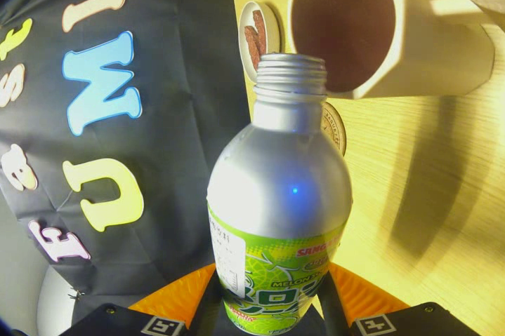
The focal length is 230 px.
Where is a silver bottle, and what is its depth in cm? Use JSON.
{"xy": [281, 182], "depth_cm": 7.7}
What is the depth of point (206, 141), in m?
0.708
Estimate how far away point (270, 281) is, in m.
0.093
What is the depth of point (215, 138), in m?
0.711
